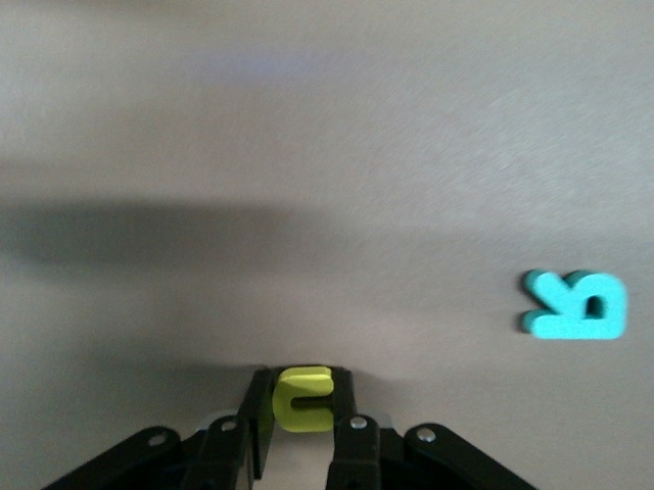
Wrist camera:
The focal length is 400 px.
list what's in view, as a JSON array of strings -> ["black gripper fingers", "yellow letter", "teal letter R", "grey surface"]
whats closer to the camera pixel column 103, row 109 or pixel column 438, row 460 -> pixel column 438, row 460
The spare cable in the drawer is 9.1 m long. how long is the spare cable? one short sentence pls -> The spare cable is 9.1 m long.
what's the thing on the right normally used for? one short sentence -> It's normally used for learning the alphabet and spelling words.
From where this photo was taken, how far away is the yellow letter at column 302, row 399? -> 154 millimeters
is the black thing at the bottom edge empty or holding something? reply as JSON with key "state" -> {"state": "holding something"}
